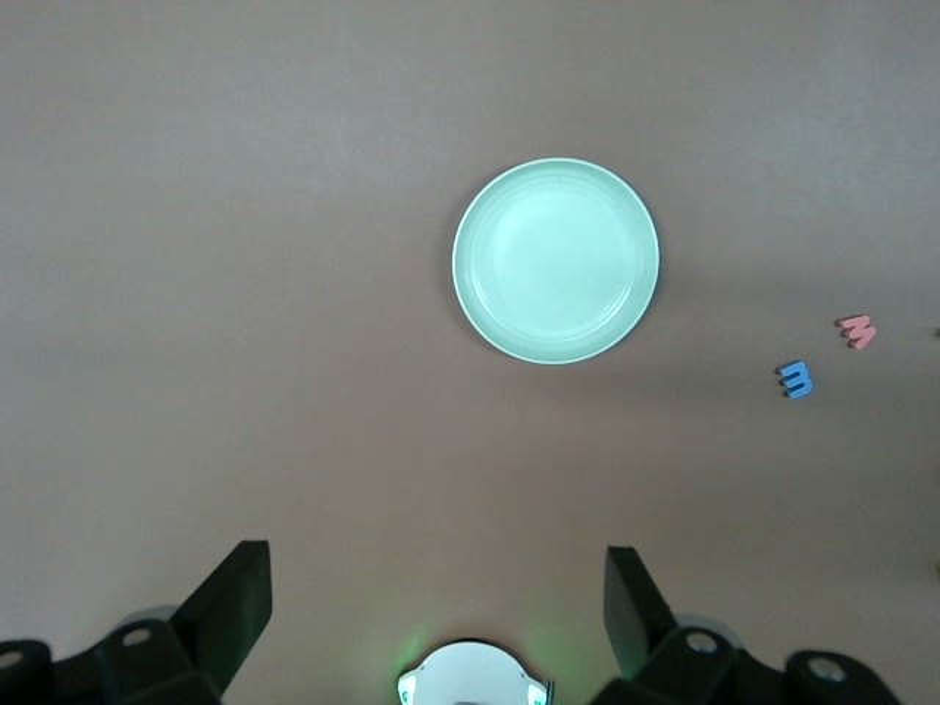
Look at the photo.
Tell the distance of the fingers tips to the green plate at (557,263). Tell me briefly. It's 450 millimetres.
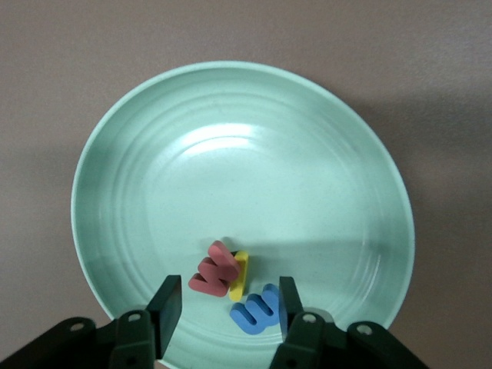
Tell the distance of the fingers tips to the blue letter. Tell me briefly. It's 39 millimetres.
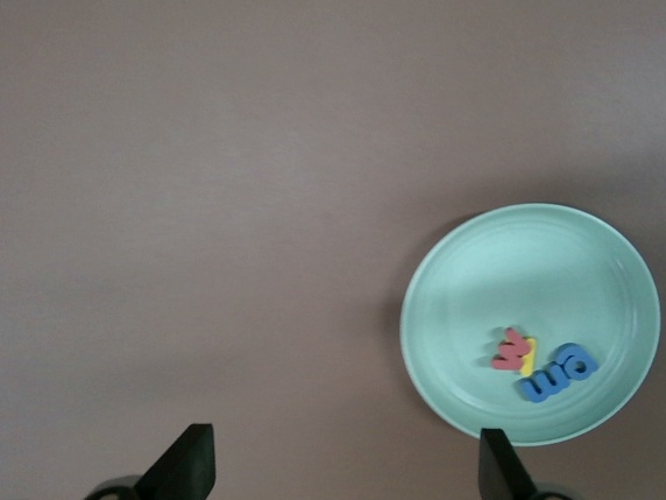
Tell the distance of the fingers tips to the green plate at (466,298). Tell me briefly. It's 235 millimetres.
